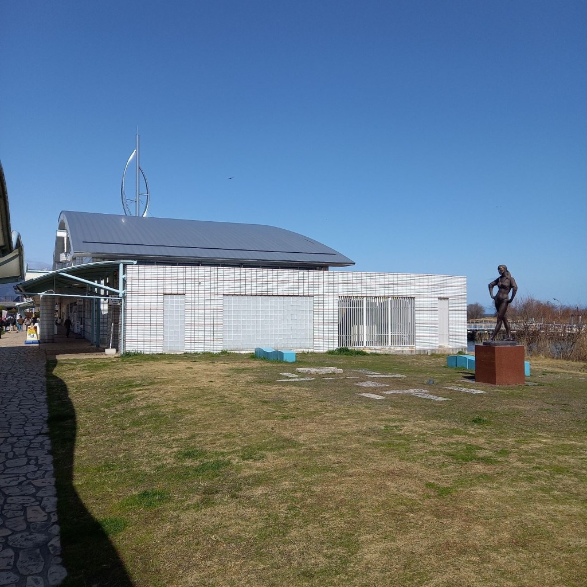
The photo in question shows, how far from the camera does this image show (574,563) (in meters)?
3.81

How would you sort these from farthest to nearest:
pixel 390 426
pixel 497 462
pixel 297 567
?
pixel 390 426, pixel 497 462, pixel 297 567

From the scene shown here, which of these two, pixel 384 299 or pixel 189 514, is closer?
pixel 189 514

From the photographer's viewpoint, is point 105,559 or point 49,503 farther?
point 49,503

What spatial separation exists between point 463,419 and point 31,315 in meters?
52.6

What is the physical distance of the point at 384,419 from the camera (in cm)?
838

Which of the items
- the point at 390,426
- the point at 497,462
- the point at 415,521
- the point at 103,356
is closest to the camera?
the point at 415,521

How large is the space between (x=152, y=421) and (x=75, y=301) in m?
32.7

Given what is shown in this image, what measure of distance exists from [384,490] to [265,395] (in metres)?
5.69

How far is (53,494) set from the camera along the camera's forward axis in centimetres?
556

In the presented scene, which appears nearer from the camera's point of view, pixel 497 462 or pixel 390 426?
pixel 497 462

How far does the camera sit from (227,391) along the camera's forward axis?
11328 millimetres

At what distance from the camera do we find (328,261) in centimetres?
2823

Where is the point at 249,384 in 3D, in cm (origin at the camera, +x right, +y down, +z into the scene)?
(-103, 215, 1232)

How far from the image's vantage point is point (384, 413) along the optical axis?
8.88m

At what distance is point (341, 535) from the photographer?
4.35m

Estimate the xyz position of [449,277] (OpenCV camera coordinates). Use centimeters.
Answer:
(770, -78, 2595)

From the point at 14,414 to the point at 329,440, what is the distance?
20.1 feet

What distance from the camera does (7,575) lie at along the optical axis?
3889 mm

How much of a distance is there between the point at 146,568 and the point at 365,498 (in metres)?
2.14

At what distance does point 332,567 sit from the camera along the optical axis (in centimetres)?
386

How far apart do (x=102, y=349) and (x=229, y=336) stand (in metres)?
6.58

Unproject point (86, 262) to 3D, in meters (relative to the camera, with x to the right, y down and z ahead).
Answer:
(-11.51, -1.74, 29.20)
